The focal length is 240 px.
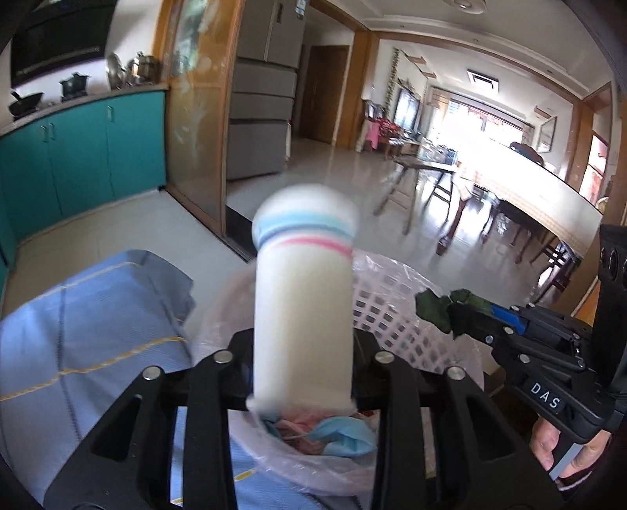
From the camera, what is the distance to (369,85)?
134.84 inches

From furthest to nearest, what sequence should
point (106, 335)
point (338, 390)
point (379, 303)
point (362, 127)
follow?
point (362, 127)
point (379, 303)
point (106, 335)
point (338, 390)

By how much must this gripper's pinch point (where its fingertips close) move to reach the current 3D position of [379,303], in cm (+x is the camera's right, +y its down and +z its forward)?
(10.8, 3.8, 19.7)

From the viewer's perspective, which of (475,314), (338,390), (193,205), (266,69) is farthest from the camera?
(266,69)

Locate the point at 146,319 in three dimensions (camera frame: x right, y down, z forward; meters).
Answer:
(-0.176, 0.075, 0.221)

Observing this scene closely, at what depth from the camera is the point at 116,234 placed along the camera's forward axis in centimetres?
104.5

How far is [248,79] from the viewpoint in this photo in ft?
4.604

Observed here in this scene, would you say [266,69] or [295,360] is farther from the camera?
[266,69]

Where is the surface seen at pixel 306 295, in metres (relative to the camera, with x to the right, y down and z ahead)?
(0.001, 0.013, 0.072)

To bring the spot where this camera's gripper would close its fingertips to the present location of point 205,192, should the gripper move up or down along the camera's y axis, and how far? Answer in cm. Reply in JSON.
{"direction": "up", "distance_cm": 34.6}

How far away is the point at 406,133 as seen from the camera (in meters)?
4.205

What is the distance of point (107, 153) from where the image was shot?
3.481 feet

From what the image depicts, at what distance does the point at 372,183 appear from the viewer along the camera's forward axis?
2385 millimetres

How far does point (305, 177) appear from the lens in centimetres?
218.9

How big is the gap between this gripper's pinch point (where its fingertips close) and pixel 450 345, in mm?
205

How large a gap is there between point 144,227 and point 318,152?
277.8cm

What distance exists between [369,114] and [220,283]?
4113 mm

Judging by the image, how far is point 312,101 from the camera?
4.076 m

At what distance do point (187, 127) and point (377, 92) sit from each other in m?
3.987

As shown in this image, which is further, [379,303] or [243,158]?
[243,158]

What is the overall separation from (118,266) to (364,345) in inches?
13.71

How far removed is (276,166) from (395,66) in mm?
3811

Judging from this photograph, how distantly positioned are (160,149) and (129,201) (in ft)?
1.396

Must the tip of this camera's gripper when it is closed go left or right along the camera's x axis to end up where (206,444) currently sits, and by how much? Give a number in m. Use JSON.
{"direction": "left", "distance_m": 0.023}

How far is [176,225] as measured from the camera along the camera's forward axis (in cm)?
120.0

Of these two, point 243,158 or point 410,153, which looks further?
point 410,153

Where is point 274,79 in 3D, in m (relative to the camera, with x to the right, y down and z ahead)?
(-0.233, -1.364, 1.543)
